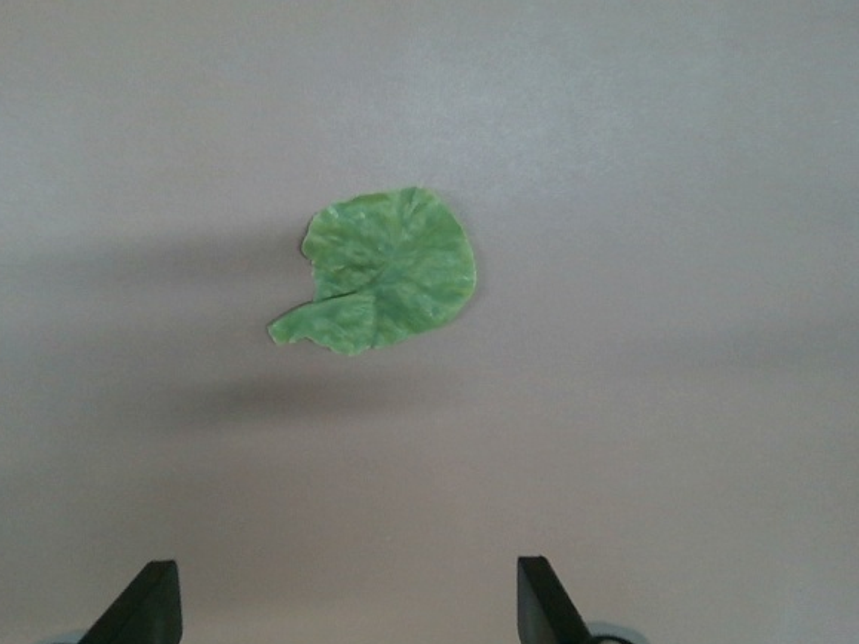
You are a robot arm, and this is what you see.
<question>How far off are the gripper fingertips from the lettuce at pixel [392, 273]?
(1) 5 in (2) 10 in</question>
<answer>(2)</answer>
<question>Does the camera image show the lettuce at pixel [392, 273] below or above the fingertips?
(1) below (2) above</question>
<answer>(2)</answer>
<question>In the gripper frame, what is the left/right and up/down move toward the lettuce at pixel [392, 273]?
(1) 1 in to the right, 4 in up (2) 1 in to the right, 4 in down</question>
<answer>(1)</answer>
